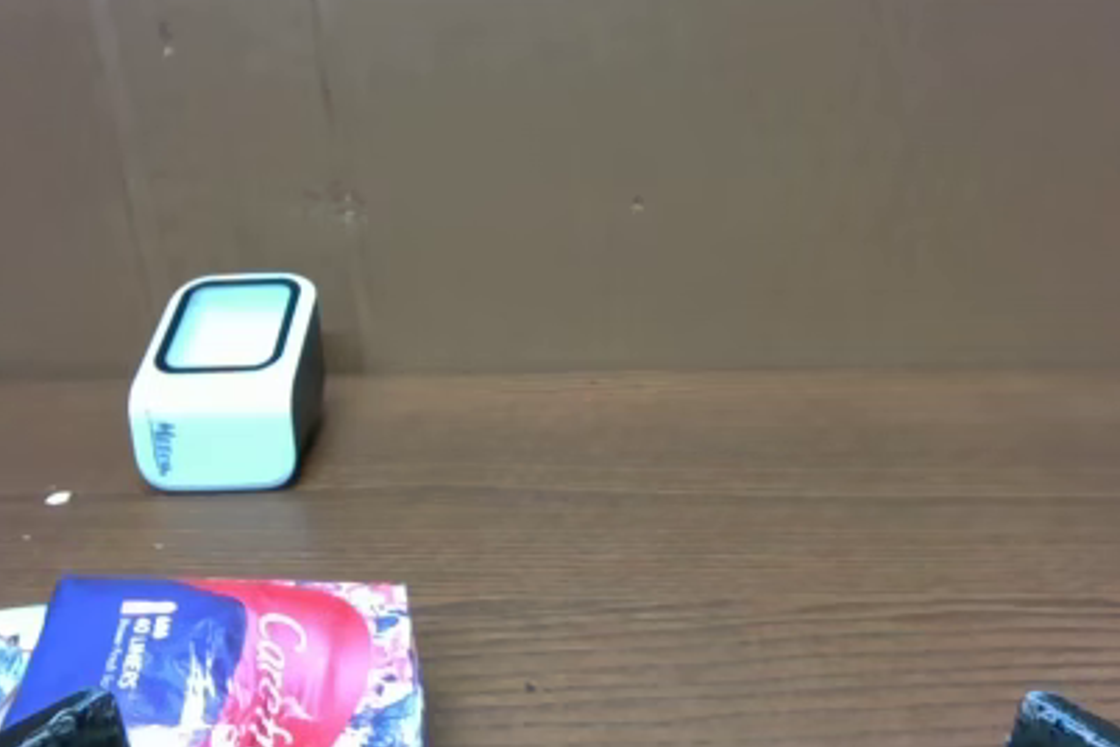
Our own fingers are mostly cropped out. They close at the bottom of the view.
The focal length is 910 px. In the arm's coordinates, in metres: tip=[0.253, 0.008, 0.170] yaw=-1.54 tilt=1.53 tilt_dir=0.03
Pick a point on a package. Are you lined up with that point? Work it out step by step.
Package: pixel (254, 673)
Where the gripper would land if it went straight down: below the picture
Offset right in the picture ≈ -0.098 m
Offset up in the picture ≈ 0.139 m
Picture right, in the arm's axes = (cos(yaw), sin(yaw)) = (cos(-1.54), sin(-1.54)) = (0.031, -1.000)
Picture up, in the arm's axes = (-sin(yaw), cos(yaw)) = (1.000, 0.031)
Move = offset right × picture right + offset up × picture up = -0.098 × (0.031, -1.000) + 0.139 × (1.000, 0.031) = (0.136, 0.102) m
Target = tip + move = (0.253, 0.008) + (0.136, 0.102) = (0.389, 0.110) m
Distance to move = √(0.136² + 0.102²) = 0.170 m
Lined up (within 0.02 m)? 0.170 ≥ 0.02, so no
